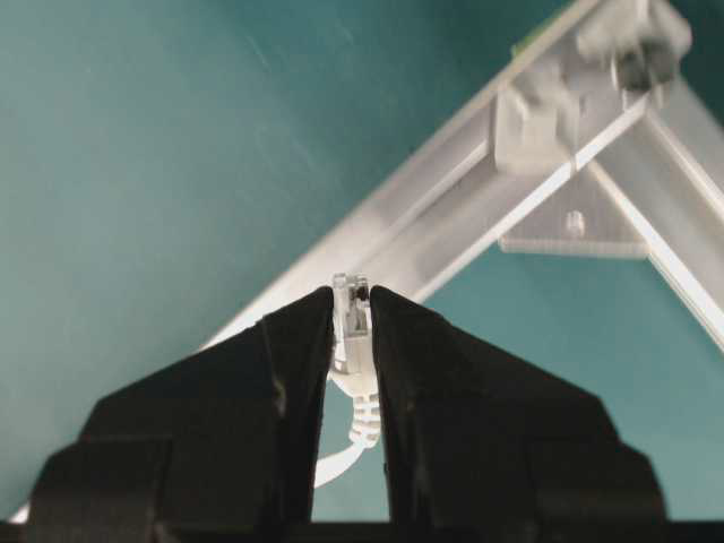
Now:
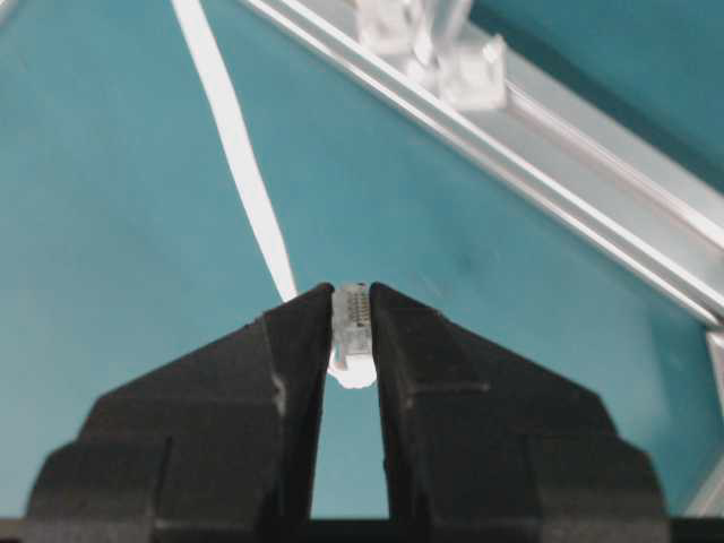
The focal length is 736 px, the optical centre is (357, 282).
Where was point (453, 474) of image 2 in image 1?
on the gripper
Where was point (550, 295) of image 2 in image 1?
out of view
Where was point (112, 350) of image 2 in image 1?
out of view
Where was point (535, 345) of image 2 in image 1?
out of view
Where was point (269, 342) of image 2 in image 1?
on the gripper
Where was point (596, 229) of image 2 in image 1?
out of view
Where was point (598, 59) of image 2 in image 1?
out of view
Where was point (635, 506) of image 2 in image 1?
on the gripper
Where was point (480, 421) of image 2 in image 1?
on the gripper
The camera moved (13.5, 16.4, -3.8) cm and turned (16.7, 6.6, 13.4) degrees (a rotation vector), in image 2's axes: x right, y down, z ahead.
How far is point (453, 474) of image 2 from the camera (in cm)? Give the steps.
Same point in image 1: it moves with the camera, so can't triangulate
Estimated depth ~ 7.3 cm
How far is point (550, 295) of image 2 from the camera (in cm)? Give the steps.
Same point in image 1: out of view, so can't triangulate
Estimated depth ~ 25.9 cm
